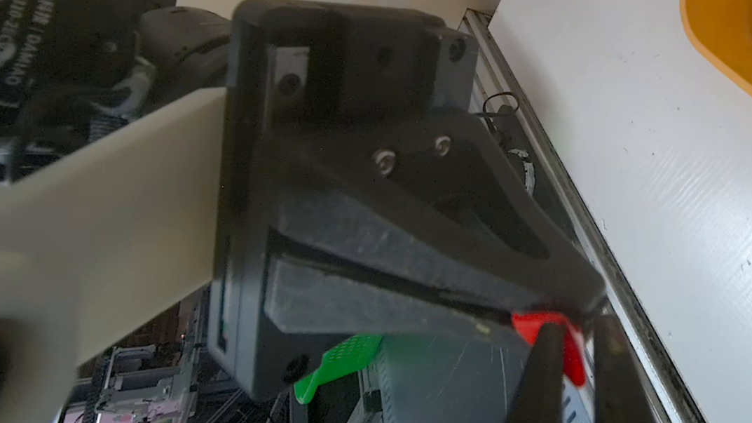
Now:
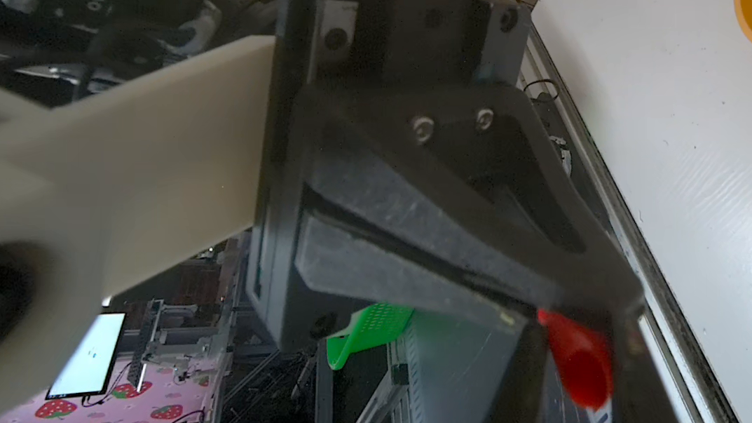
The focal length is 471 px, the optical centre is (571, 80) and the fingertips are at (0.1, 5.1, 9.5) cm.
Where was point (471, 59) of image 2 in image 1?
[424, 91]
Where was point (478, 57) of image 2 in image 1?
[431, 89]
